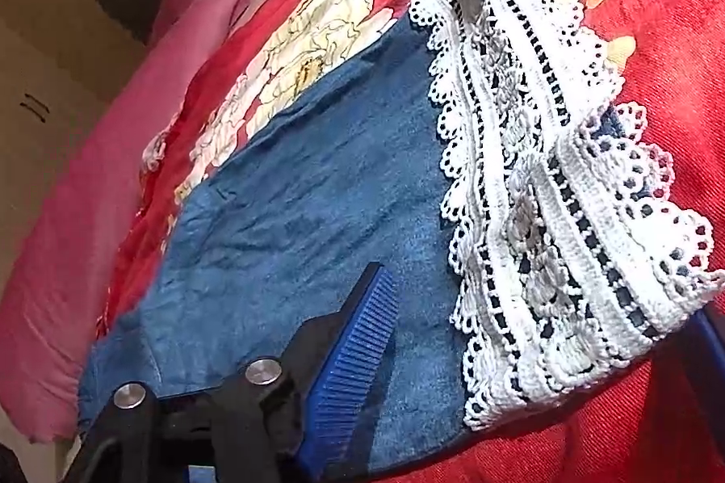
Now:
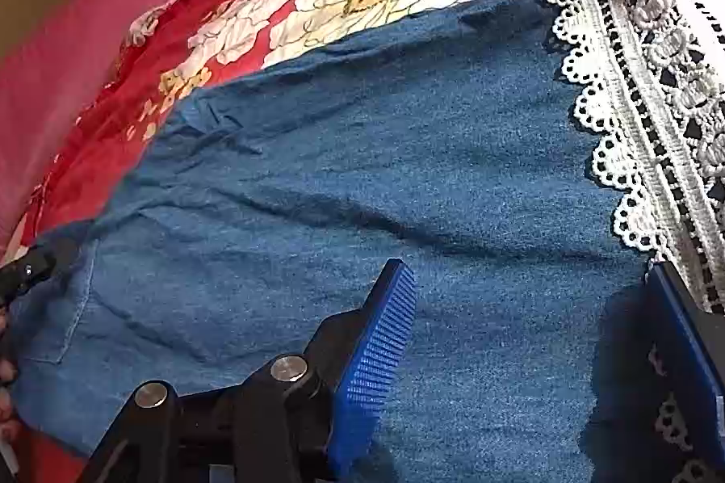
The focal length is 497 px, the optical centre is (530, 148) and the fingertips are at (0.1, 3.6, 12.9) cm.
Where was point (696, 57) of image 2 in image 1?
[506, 53]
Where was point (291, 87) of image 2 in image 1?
[264, 155]
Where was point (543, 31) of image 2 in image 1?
[422, 49]
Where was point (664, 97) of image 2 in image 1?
[490, 96]
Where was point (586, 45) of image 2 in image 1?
[446, 57]
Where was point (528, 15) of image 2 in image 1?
[410, 41]
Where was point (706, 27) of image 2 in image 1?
[511, 24]
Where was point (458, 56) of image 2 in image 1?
[366, 91]
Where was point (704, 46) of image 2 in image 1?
[509, 41]
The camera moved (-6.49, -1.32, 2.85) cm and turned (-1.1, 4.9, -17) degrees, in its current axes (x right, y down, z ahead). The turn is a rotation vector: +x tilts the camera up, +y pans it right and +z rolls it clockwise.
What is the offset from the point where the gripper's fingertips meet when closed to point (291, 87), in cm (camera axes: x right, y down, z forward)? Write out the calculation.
In image 1: (264, 155)
Lens distortion: too large to triangulate
Depth by eye ≈ 21.7 cm
Right of the camera ≈ -11.4 cm
Down from the camera ≈ -2.9 cm
Offset = (right, down, depth) - fingertips = (-11.4, -2.9, 21.7) - (0.1, 3.6, 12.9) = (-11.5, -6.5, 8.8) cm
Would the fingertips close on that exact spot? no
